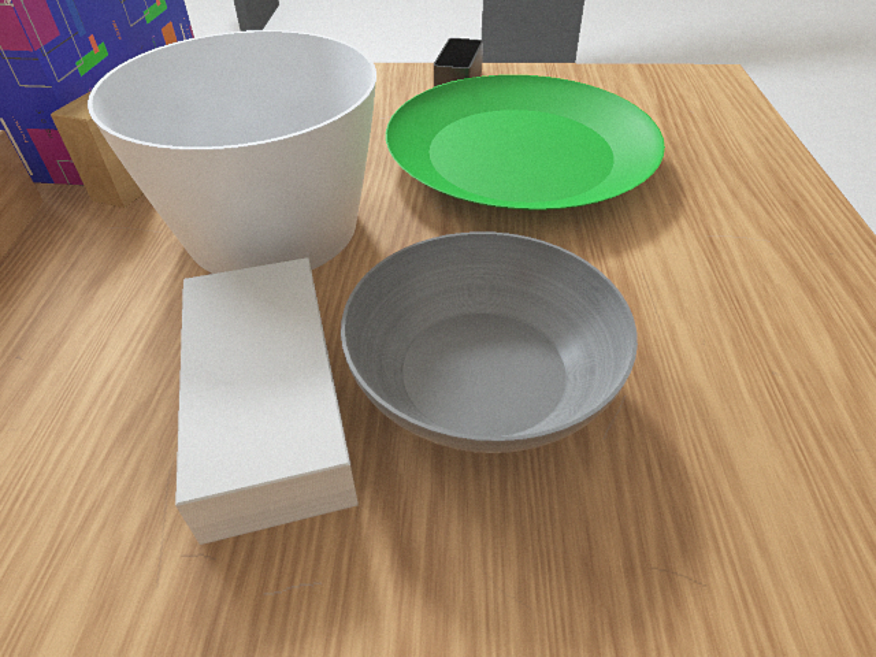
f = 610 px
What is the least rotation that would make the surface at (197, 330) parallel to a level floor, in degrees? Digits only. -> 0
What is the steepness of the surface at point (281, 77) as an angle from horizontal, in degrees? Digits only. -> 78
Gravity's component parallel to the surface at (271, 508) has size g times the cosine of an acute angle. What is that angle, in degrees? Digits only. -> 0
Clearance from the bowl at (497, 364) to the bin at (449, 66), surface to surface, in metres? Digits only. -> 0.239
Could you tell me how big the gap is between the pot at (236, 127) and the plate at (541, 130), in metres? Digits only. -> 0.030
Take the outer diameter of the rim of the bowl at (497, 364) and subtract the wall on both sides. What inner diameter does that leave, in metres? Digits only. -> 0.122
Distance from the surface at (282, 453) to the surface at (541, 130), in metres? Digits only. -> 0.330
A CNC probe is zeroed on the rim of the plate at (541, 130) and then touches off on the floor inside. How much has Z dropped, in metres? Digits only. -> 0.016
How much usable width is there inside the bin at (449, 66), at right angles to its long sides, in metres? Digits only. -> 0.028
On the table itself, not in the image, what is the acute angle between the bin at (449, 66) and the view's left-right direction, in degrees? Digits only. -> 77
